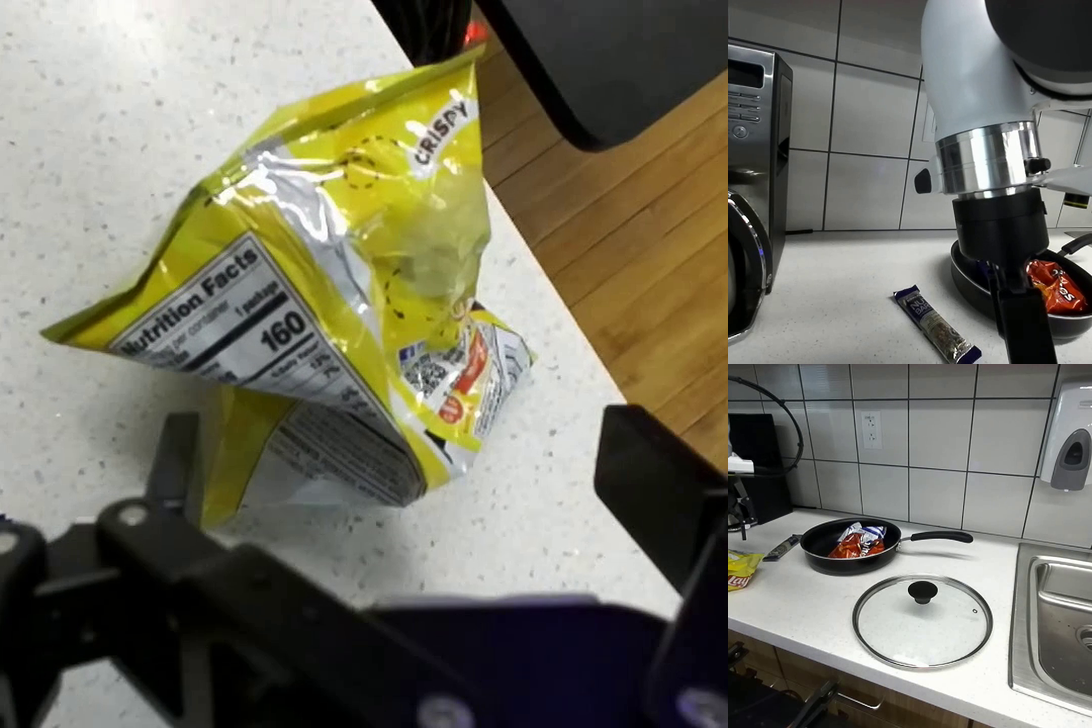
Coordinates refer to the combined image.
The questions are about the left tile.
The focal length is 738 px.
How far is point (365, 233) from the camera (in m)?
0.17
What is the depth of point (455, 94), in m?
0.18
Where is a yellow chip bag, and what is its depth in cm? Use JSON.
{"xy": [314, 282], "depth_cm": 17.2}
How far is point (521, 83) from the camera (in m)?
1.20
